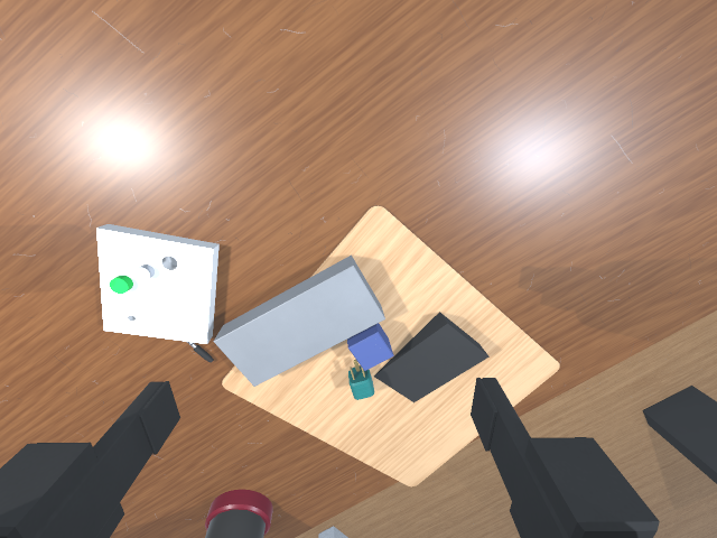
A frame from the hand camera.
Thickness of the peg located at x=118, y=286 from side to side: 0.016 m
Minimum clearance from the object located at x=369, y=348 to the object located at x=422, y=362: 0.024 m
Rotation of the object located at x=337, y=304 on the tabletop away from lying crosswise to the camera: 29 degrees
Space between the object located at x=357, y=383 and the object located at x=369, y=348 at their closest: 0.004 m
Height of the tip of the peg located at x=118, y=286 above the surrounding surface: 0.008 m
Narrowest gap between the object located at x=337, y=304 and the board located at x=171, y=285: 0.011 m
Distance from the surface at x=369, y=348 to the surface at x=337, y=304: 0.060 m
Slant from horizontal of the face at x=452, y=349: 12 degrees
